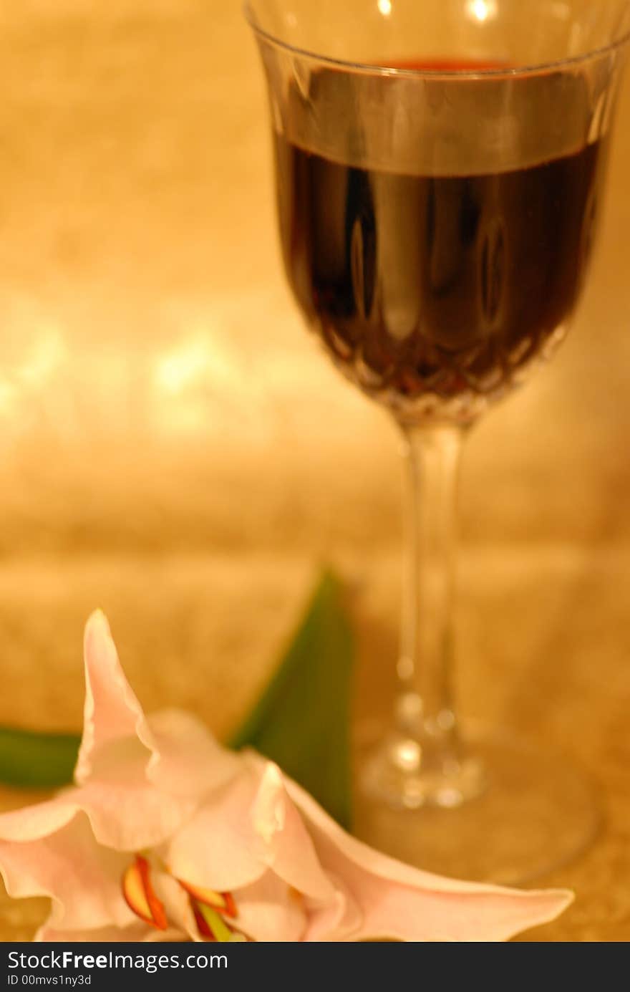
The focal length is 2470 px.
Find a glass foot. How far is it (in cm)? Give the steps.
Position in the image: (480, 811)
Endpoints: (356, 808), (601, 817)
Span in the image = √((601 − 356)² + (817 − 808)²) = 245 px
Real span ≈ 5.9 cm
Depth = focal length × real span ÷ span in the image = 2470 × 5.9 ÷ 245 = 59.5 cm
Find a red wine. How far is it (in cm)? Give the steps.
Position in the image: (436, 269)
Endpoints: (287, 269), (584, 266)
Span in the image = √((584 − 287)² + (269 − 266)²) = 297 px
Real span ≈ 6.4 cm
Depth = focal length × real span ÷ span in the image = 2470 × 6.4 ÷ 297 = 53.2 cm
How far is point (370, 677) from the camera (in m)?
0.673
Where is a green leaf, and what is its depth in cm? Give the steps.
Position in the image: (311, 705)
Endpoints: (306, 788), (323, 574)
Span in the image = √((323 − 306)² + (788 − 574)²) = 215 px
Real span ≈ 5.1 cm
Depth = focal length × real span ÷ span in the image = 2470 × 5.1 ÷ 215 = 58.6 cm
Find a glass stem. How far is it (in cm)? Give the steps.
Position in the image: (429, 594)
Endpoints: (426, 770), (434, 427)
Span in the image = √((434 − 426)² + (770 − 427)²) = 343 px
Real span ≈ 8.4 cm
Depth = focal length × real span ÷ span in the image = 2470 × 8.4 ÷ 343 = 60.5 cm
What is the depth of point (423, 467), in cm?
59.0
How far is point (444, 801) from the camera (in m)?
0.606
